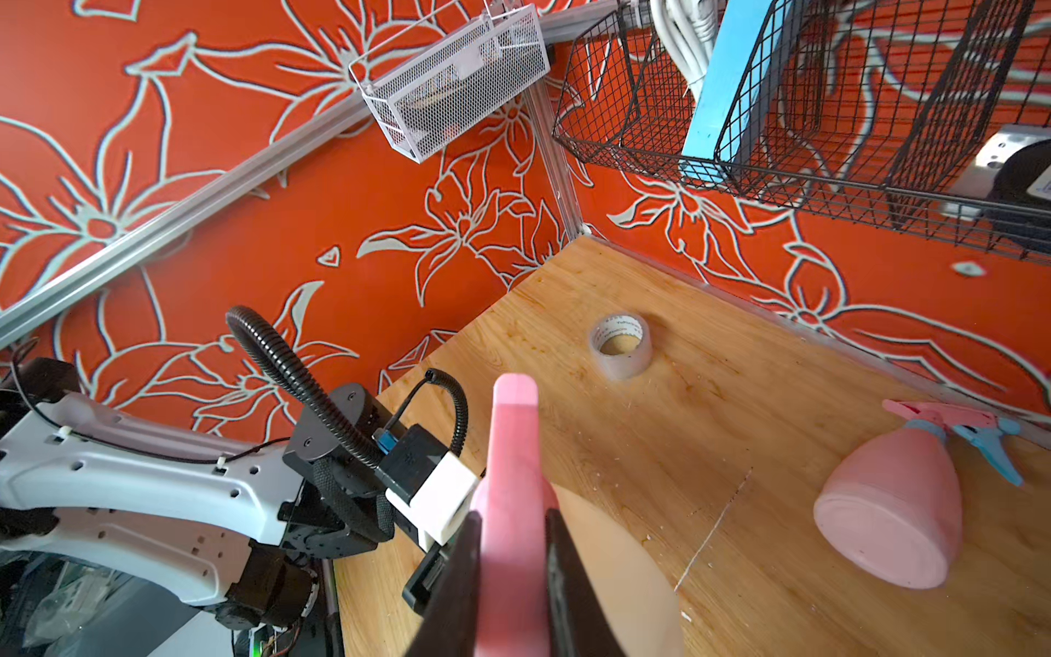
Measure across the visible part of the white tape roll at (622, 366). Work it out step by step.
Physical size ≈ 10.2 cm
Edge pixels: (613, 314), (628, 377)
Size in the image = √((628 - 613)² + (377 - 314)²) = 65 px
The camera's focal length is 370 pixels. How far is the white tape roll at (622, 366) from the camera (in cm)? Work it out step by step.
Depth = focal length · physical size / size in the image = 370 · 10.2 / 65 = 58.1 cm
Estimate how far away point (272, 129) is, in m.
0.55
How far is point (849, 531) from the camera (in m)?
0.32
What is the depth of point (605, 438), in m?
0.52
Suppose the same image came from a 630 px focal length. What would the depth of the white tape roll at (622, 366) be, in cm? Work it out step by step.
Depth = focal length · physical size / size in the image = 630 · 10.2 / 65 = 98.9 cm
